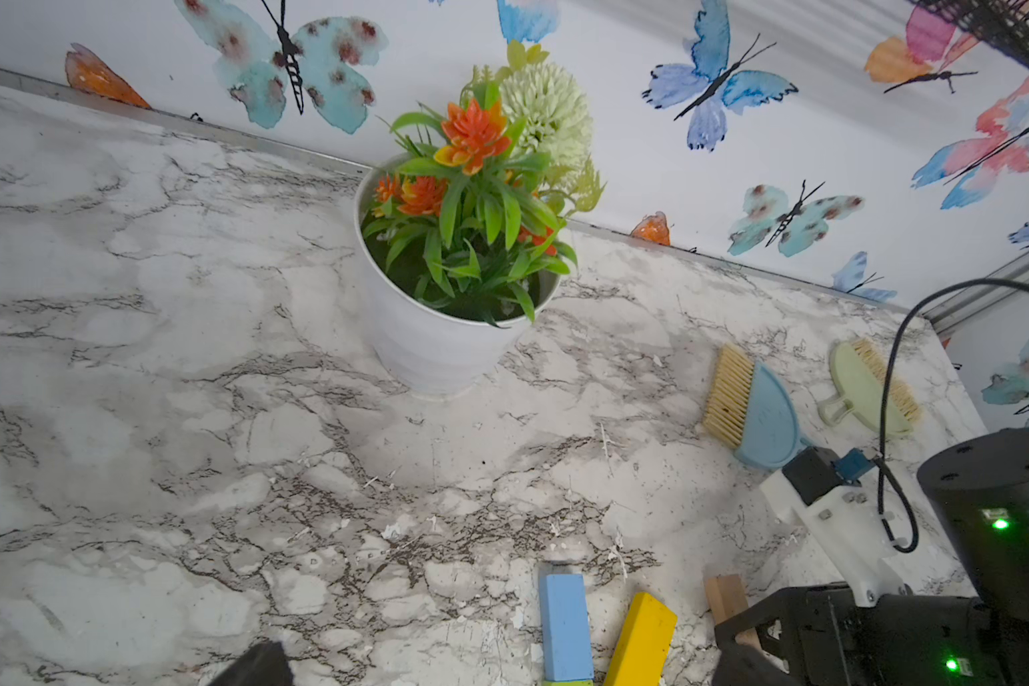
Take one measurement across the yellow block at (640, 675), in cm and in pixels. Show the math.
Physical span ≈ 3.5 cm
Edge pixels: (609, 667), (659, 681)
Span in the image = sqrt((659 - 609)^2 + (681 - 667)^2) = 52 px
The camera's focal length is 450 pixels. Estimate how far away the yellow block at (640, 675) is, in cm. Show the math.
Depth = focal length * physical span / span in the image = 450 * 3.5 / 52 = 30.3 cm
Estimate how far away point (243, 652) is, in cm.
24.8
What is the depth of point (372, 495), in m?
0.304
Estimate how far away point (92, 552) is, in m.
0.245
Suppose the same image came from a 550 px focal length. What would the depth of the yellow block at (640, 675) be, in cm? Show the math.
Depth = focal length * physical span / span in the image = 550 * 3.5 / 52 = 37.0 cm
